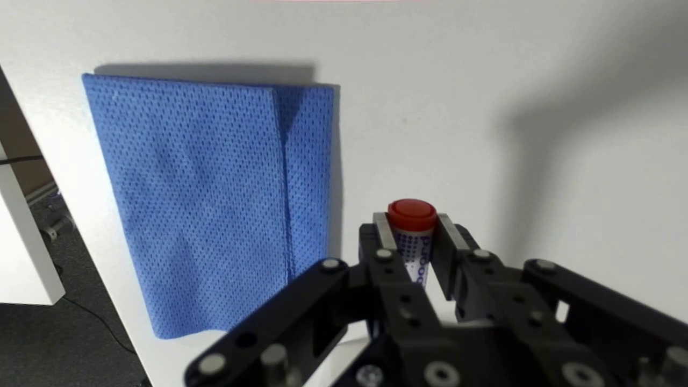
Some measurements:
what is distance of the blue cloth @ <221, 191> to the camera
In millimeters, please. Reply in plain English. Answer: About 240 mm from the camera.
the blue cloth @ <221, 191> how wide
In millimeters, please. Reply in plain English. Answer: That'd be about 131 mm.
